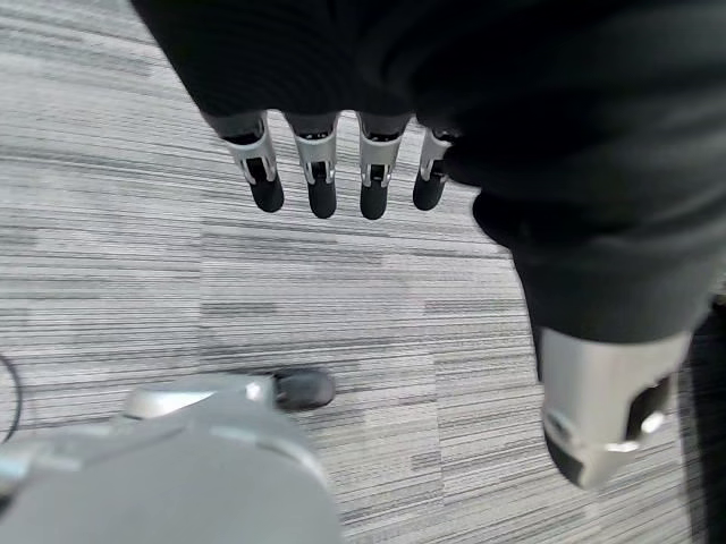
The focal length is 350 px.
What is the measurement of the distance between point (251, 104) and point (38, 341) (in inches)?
24.25

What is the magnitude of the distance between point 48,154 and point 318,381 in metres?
0.526

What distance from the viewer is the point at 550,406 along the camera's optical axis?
0.066 metres

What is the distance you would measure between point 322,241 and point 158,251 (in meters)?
0.266

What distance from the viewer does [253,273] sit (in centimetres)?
61.2

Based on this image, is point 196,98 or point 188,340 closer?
point 196,98

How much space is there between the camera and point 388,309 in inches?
27.70

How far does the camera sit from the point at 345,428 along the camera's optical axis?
0.641m

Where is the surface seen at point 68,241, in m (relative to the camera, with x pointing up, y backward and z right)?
(0.073, -0.523, -0.440)

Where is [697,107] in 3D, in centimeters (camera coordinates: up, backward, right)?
(2.1, -4.0, 3.7)

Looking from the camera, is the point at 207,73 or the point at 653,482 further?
the point at 653,482

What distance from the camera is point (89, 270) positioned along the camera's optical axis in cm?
52.9

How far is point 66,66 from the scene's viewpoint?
0.544m

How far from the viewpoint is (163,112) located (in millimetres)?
590

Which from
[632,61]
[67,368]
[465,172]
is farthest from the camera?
[67,368]

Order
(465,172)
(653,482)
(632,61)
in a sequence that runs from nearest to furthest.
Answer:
(632,61), (465,172), (653,482)

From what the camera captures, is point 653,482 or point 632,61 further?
point 653,482

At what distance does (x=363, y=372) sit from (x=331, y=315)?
0.123 meters

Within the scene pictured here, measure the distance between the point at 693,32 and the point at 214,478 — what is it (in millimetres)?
190

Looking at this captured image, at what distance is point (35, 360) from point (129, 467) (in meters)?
0.501

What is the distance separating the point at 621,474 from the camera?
931mm

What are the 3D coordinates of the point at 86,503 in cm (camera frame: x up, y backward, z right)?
(-7.9, -13.1, -10.5)

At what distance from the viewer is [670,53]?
1.53 inches
